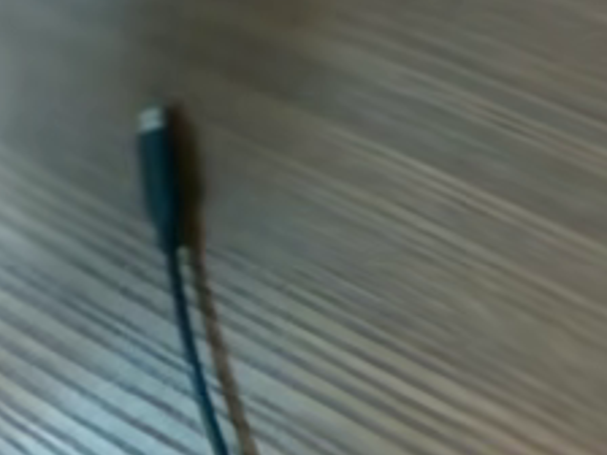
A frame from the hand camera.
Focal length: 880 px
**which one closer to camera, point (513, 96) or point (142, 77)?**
point (513, 96)

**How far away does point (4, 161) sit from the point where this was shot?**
26.9 centimetres

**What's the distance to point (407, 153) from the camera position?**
22.1 centimetres

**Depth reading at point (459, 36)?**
21.5 centimetres

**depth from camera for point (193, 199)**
24.5 centimetres

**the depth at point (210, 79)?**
24.1 centimetres

